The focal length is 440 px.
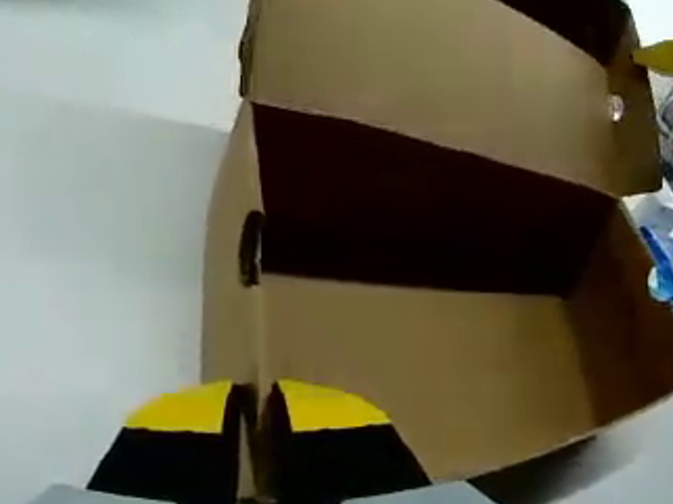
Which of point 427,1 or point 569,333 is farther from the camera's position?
point 569,333

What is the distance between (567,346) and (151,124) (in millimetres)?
335

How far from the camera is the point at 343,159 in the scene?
20.0 centimetres

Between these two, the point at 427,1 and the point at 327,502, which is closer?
the point at 327,502

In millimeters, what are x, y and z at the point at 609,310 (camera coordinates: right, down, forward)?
(204, 50, 281)

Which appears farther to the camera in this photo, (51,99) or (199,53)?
(199,53)

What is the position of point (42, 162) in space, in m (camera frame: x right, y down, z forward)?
(-0.173, -0.049, 0.216)

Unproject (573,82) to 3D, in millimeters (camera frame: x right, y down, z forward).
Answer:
(190, -121, 290)

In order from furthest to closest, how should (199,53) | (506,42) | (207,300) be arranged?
1. (199,53)
2. (506,42)
3. (207,300)

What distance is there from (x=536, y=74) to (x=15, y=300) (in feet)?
1.137

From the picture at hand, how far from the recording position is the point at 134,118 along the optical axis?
0.266 meters

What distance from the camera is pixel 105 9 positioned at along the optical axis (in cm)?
32.8

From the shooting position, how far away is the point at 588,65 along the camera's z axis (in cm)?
29.9

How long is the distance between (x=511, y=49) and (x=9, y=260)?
0.331m

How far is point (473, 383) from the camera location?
0.766 ft

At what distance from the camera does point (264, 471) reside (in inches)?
3.97

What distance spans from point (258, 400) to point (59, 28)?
36.1cm

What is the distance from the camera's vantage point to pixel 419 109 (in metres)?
0.233

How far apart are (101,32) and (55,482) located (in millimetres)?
345

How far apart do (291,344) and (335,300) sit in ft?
0.111

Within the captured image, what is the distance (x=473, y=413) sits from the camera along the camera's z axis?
0.753 feet

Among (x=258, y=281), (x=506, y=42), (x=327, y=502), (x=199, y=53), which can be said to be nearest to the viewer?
(x=327, y=502)

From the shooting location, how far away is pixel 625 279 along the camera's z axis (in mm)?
268
